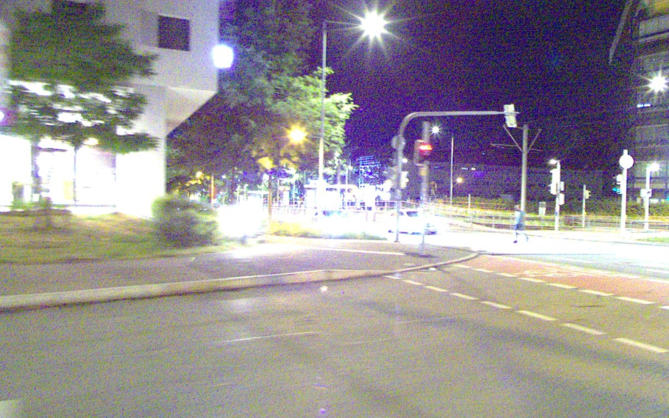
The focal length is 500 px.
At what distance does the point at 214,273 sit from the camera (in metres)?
8.06

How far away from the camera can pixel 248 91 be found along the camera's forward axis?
98.7ft

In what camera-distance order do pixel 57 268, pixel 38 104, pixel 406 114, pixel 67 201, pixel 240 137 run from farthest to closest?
1. pixel 240 137
2. pixel 406 114
3. pixel 67 201
4. pixel 38 104
5. pixel 57 268

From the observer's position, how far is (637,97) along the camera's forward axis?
2232 inches

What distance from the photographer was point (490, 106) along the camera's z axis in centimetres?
2252

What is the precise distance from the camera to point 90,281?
7162 millimetres

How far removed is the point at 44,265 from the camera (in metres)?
8.01

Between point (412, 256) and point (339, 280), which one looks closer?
point (339, 280)

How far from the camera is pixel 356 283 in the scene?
8383 mm

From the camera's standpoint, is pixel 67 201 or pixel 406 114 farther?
pixel 406 114

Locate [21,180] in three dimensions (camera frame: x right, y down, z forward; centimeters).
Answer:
(-1065, -93, 1741)

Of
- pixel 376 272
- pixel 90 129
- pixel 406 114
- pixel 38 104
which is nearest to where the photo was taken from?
pixel 376 272

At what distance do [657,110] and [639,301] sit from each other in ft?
190

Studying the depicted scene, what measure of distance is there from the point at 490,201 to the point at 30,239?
68.1m

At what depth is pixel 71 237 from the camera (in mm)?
11499

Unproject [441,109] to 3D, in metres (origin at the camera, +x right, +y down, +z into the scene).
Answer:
(4.59, -4.08, 21.42)

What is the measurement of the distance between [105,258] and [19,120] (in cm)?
488

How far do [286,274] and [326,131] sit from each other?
78.3ft

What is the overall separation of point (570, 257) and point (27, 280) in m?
11.8

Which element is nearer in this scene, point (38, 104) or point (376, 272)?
point (376, 272)

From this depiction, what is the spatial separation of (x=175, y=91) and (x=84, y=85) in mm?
8876

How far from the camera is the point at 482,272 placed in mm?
10086

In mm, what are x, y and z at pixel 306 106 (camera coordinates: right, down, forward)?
(-1609, -5620, 28619)
